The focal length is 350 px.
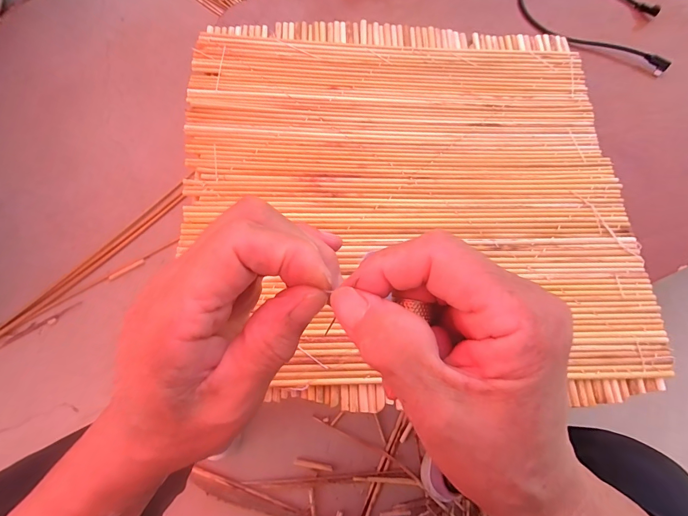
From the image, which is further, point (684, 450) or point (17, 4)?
point (17, 4)

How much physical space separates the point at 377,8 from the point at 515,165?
302mm

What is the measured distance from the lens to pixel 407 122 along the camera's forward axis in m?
0.429

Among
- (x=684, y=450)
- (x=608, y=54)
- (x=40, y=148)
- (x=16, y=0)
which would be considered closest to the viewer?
(x=608, y=54)

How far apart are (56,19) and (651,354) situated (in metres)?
1.438

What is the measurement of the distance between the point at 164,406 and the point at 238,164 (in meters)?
0.323

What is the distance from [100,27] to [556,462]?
1.289 metres

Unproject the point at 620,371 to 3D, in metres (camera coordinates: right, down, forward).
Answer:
(0.281, 0.115, 0.357)

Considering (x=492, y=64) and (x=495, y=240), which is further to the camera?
(x=492, y=64)

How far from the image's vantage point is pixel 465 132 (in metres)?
0.428

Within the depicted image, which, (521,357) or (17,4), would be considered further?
(17,4)

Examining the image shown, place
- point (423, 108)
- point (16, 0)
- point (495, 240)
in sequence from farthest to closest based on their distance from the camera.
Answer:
1. point (16, 0)
2. point (423, 108)
3. point (495, 240)

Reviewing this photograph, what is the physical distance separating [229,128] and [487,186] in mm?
316

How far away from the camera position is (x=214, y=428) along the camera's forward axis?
14.0 cm

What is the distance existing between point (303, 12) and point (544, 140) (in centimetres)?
37.6

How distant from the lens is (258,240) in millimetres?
126

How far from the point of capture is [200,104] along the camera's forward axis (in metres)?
0.416

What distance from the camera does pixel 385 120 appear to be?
429 millimetres

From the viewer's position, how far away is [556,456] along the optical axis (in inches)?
4.94

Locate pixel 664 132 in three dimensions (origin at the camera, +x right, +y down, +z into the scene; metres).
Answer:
(0.437, -0.172, 0.463)

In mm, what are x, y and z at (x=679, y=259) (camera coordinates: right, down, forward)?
(389, 2, 401)

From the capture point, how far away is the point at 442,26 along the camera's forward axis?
0.478 m

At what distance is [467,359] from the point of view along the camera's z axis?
4.96 inches
